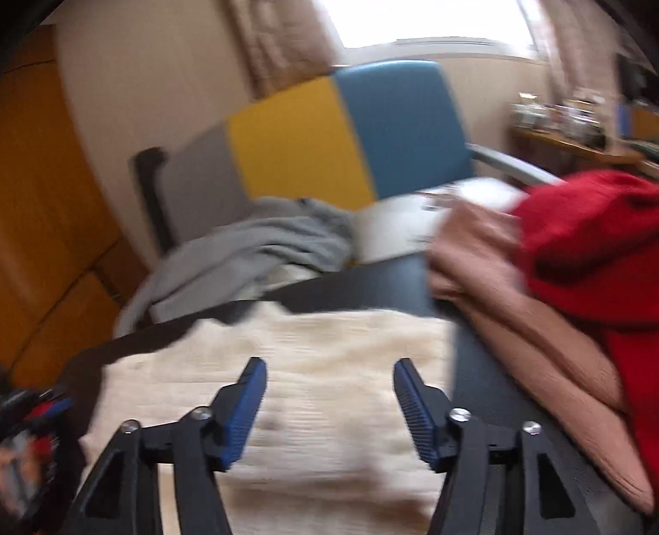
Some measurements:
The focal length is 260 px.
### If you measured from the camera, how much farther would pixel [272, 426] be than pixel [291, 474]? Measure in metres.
0.042 meters

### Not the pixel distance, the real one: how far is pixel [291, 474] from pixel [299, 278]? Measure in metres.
0.508 meters

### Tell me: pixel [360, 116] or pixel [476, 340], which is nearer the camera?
Pixel [476, 340]

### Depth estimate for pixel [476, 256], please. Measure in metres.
0.246 meters

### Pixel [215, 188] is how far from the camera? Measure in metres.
0.840 meters

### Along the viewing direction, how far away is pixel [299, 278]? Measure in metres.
0.636 meters

